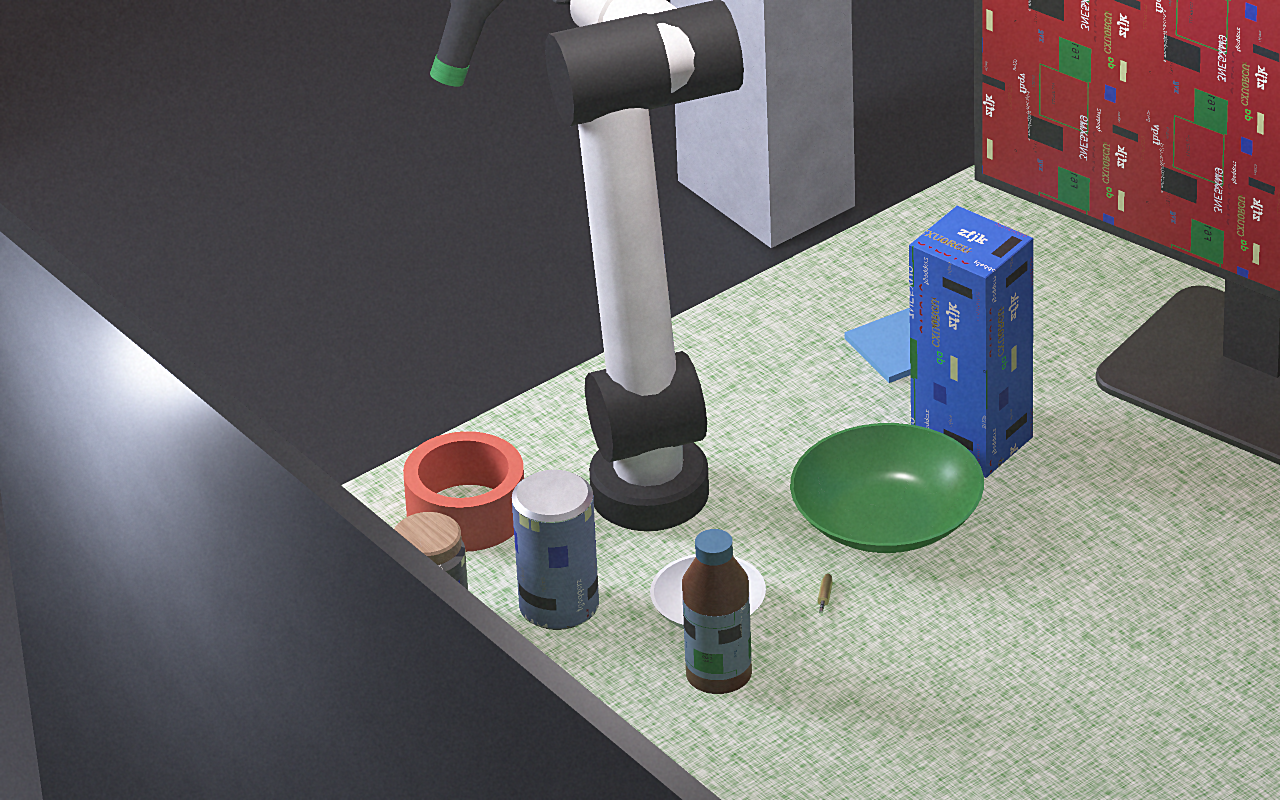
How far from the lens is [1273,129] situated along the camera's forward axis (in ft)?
15.83

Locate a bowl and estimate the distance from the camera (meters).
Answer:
(887, 486), 4.907 meters

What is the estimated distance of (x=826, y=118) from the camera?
6.29 m

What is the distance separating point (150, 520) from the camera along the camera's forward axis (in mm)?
4488

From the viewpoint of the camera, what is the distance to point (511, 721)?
13.512 ft

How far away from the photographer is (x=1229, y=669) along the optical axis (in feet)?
15.47

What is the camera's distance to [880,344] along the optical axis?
505.5 cm

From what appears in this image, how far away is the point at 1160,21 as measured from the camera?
483.9 cm

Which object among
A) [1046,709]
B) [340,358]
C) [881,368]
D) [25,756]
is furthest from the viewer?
[340,358]

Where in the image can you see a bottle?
(716,616)

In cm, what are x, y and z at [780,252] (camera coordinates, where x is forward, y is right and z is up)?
(633.7, 15.2, 16.0)

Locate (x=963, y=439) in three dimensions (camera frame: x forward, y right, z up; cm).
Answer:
(490.8, 27.2, -3.3)

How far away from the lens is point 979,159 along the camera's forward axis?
5.06 meters

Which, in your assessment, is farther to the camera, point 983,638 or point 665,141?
point 665,141

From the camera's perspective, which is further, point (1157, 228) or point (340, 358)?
point (340, 358)

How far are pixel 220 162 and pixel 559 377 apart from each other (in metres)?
1.53

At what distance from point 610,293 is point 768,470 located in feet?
0.82

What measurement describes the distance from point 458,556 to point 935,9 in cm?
209.2

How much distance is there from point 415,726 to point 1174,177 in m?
1.01
